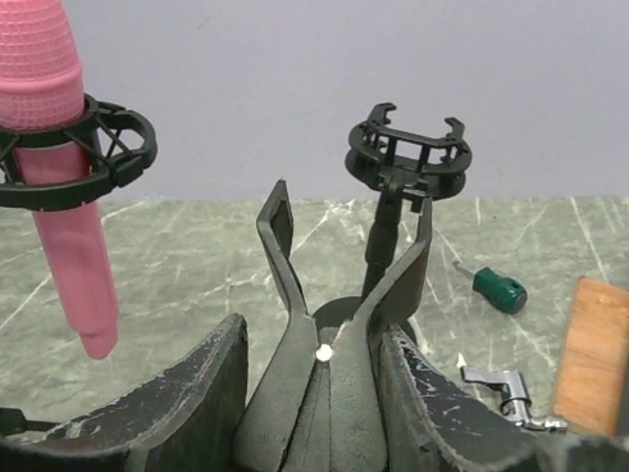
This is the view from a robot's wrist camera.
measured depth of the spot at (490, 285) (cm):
59
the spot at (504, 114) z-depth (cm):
70
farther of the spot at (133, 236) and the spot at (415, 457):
spot at (133, 236)
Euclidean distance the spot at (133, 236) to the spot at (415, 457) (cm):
61
